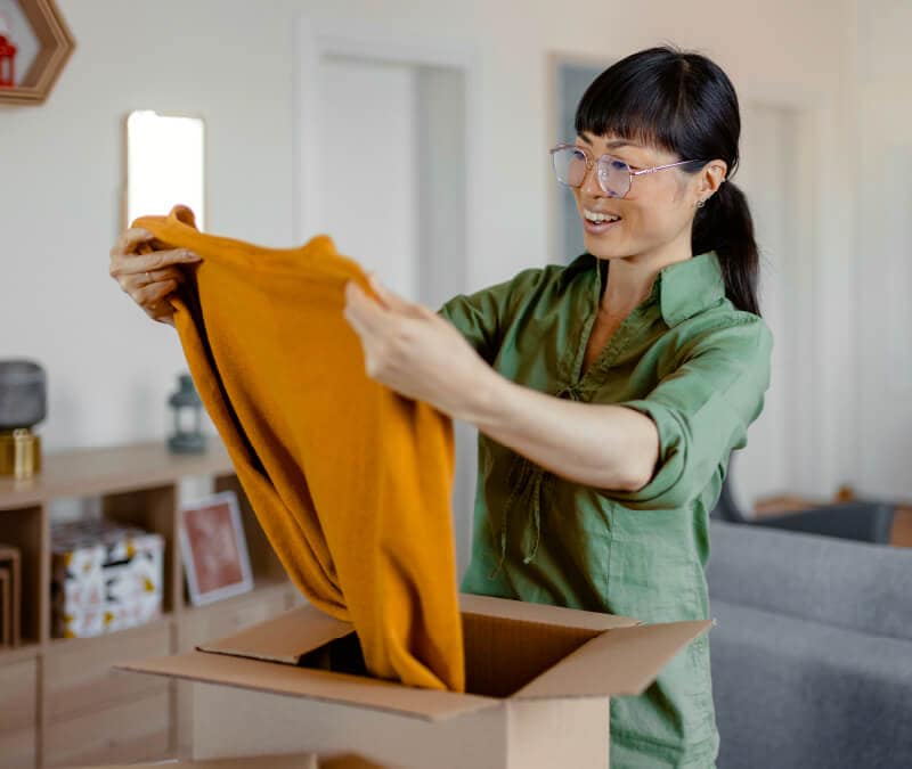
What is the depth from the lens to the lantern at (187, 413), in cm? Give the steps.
Edge pixels: (186, 372), (186, 455)
True span across the view ≈ 25.8 cm
Span in the image = 455 − 372 = 83 px
Focal length ≈ 1200 px
Distance from the camera = focal length × true span ÷ span in the image = 1200 × 25.8 ÷ 83 = 373.0 cm
